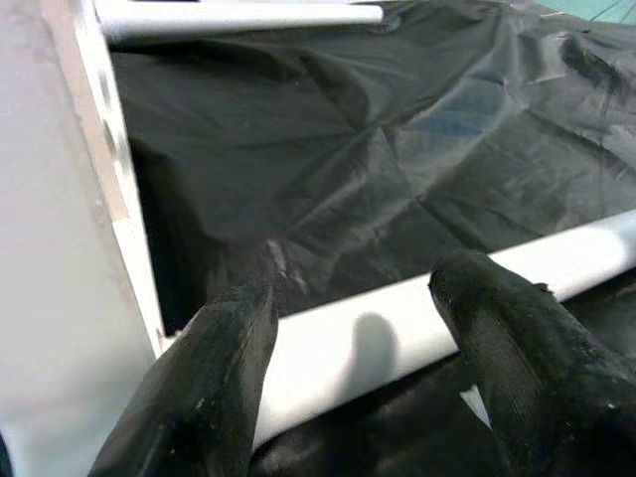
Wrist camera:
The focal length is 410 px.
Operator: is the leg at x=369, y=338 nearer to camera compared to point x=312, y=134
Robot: yes
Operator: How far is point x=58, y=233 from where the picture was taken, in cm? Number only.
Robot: 6.5
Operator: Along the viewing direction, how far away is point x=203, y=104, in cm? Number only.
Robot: 33.2
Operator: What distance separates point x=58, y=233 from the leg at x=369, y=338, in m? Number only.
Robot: 0.100
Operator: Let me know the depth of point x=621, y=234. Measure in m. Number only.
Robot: 0.203
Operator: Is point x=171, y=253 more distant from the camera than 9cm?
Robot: yes
